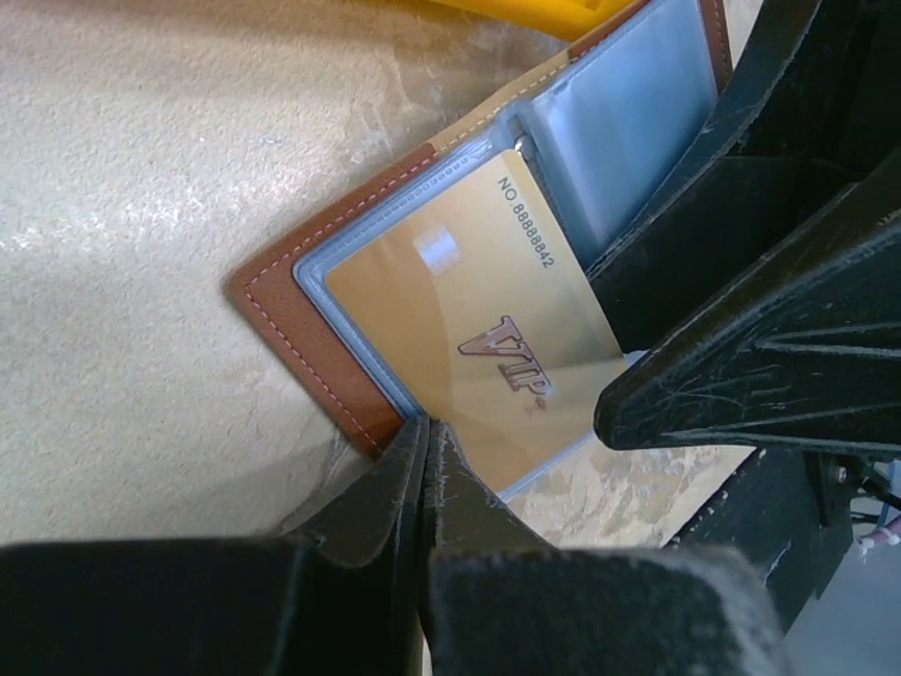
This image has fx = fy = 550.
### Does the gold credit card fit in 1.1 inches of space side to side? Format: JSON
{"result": false}

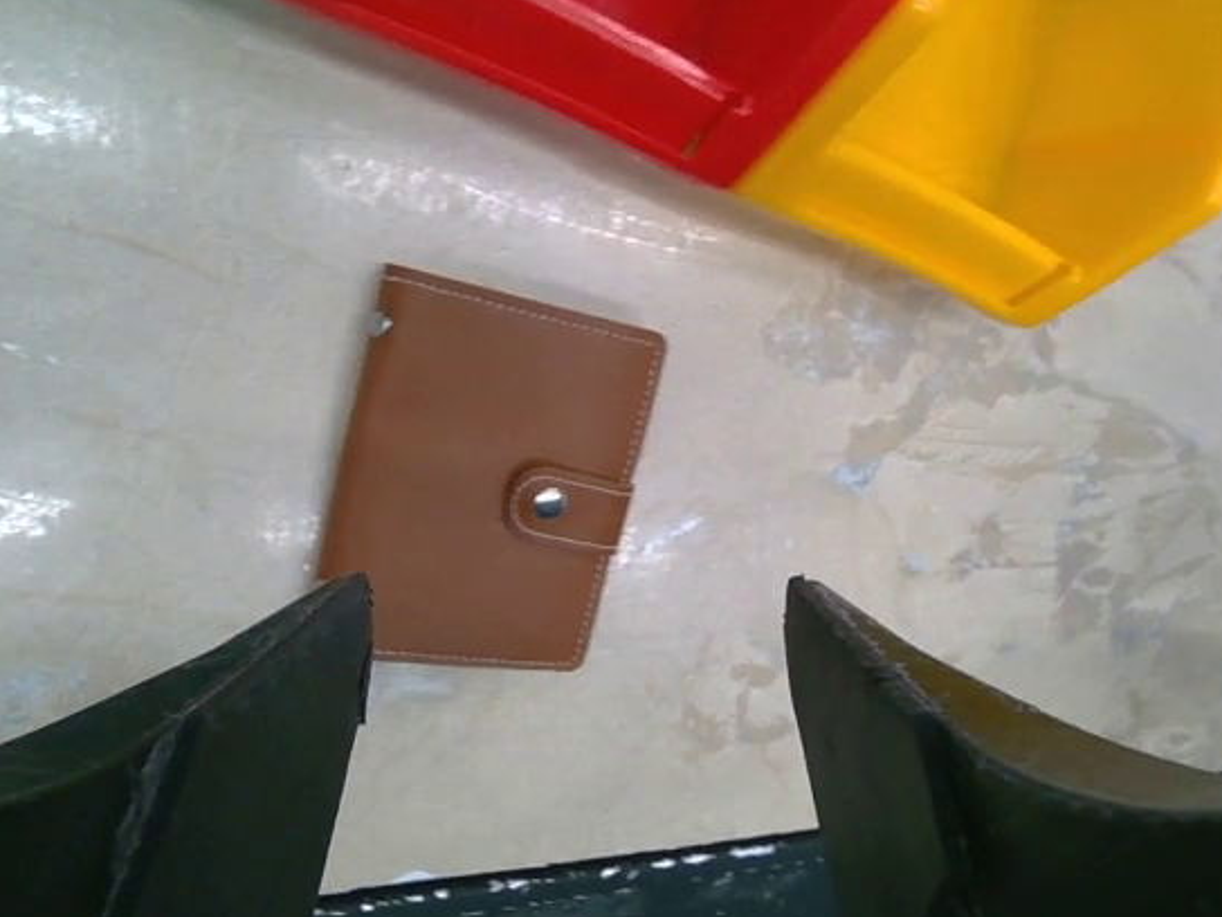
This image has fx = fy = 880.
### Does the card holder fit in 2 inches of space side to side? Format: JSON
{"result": false}

